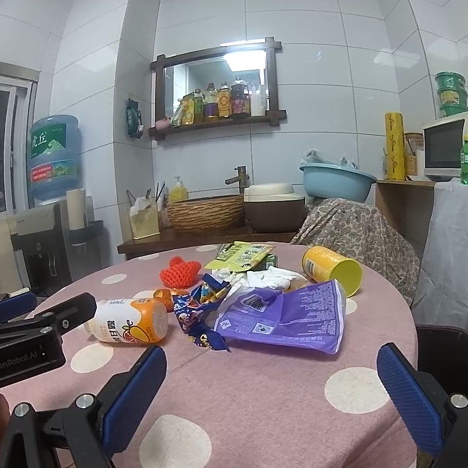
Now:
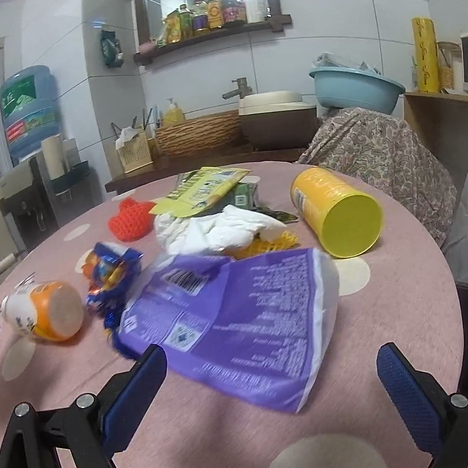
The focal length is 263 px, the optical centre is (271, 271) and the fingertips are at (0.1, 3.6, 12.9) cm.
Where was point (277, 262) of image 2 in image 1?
[314, 288]
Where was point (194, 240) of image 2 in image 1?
[256, 283]
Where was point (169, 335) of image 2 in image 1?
[254, 328]
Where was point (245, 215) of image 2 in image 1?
[283, 271]
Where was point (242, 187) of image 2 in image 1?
[270, 257]
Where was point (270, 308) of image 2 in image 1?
[313, 310]
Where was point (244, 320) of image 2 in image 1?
[299, 317]
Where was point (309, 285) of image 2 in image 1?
[334, 295]
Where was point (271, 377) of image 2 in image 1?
[321, 336]
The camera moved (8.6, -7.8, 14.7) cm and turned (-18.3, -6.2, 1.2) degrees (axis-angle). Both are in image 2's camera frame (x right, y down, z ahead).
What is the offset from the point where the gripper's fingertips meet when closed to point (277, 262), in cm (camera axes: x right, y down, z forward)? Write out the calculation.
In image 1: (314, 288)
Lens distortion: small
Without the rotation = (314, 288) rotated by (18.3, 6.2, -1.2) degrees = (345, 200)
Parallax in x = 345 − 277 = 68 px
Pixels from centre = 345 − 271 = 74 px
Depth = (focal length × move right − pixels from centre × move ahead) / parallax = (263 × 8.6 − 74 × 14.7) / 68 = (2261.8 − 1087.8) / 68 = 1174 / 68 = 17.3 cm
Right of the camera = (x − centre x) × depth / focal length = (277 − 271) × 17.3 / 263 = 0.4 cm
Down from the camera = (y − centre y) × depth / focal length = (262 − 271) × 17.3 / 263 = -0.6 cm
From the fingertips = (right, down, depth) − fingertips = (0.4, -0.6, 17.3) − (0.1, 3.6, 12.9) = (0.3, -4.2, 4.4) cm
Between the fingers? no
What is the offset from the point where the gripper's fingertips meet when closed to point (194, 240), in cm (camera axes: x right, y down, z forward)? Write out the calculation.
In image 1: (256, 283)
Lens distortion: small
Without the rotation = (256, 283) rotated by (18.3, 6.2, -1.2) degrees = (284, 197)
Parallax in x = 284 − 194 = 90 px
Pixels from centre = 284 − 271 = 13 px
Depth = (focal length × move right − pixels from centre × move ahead) / parallax = (263 × 8.6 − 13 × 14.7) / 90 = (2261.8 − 191.1) / 90 = 2070.7 / 90 = 23.0 cm
Right of the camera ≈ -7.0 cm
Down from the camera ≈ -2.8 cm
From the fingertips = (right, down, depth) − fingertips = (-7.0, -2.8, 23.0) − (0.1, 3.6, 12.9) = (-7.1, -6.4, 10.1) cm
Between the fingers? no
